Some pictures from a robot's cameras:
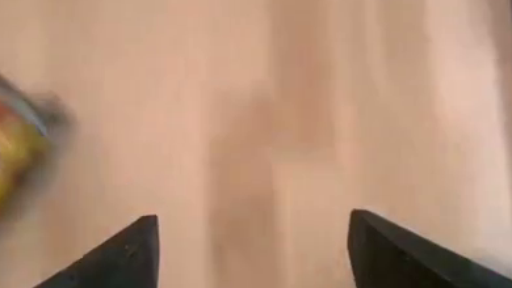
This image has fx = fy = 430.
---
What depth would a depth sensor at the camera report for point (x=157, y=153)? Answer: 0.233 m
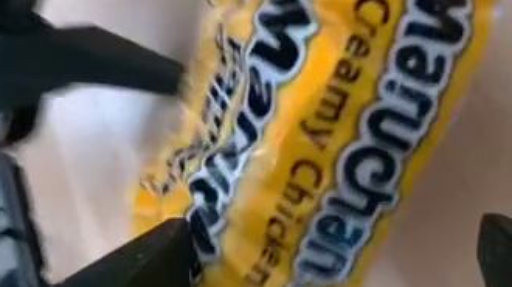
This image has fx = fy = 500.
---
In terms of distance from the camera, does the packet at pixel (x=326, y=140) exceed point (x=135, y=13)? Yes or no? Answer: no
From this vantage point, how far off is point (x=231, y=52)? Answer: 0.106 m
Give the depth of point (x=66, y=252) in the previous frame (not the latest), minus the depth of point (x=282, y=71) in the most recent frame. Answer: 0.111 m
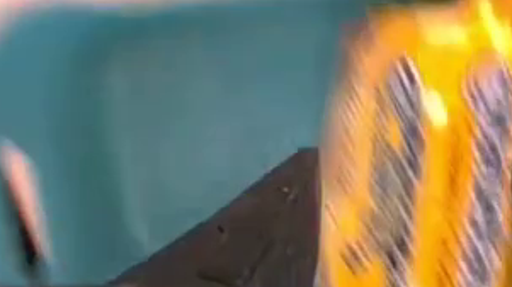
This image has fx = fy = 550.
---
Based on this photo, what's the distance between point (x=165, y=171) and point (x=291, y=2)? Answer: 0.092 m
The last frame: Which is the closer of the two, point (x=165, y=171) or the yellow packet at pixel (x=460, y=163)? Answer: the yellow packet at pixel (x=460, y=163)
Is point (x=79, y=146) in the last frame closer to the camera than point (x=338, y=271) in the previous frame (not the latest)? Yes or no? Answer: no
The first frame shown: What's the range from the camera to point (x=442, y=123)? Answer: 0.329 m
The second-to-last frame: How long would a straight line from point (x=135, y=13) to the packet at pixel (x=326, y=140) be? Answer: 0.165 m
